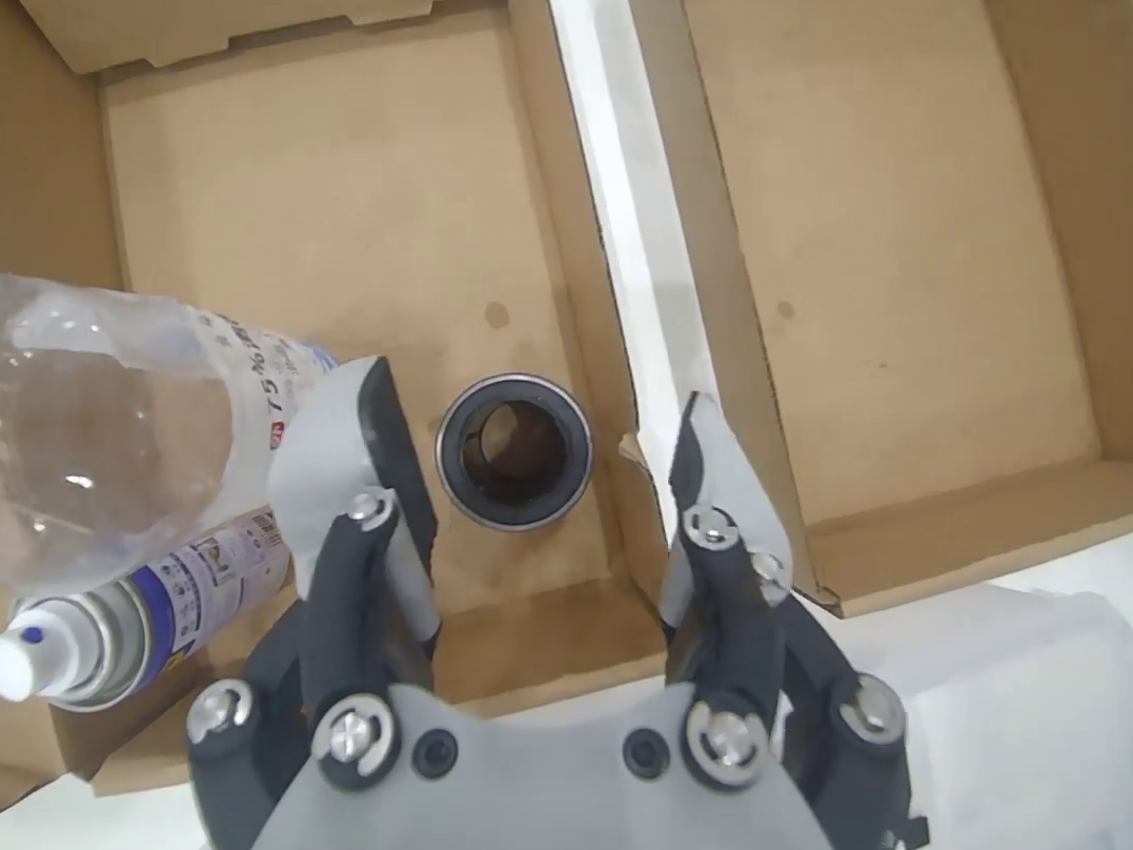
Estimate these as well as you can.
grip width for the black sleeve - 5 centimeters
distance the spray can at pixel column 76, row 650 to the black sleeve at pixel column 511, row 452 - 16 centimeters
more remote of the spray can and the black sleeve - the black sleeve
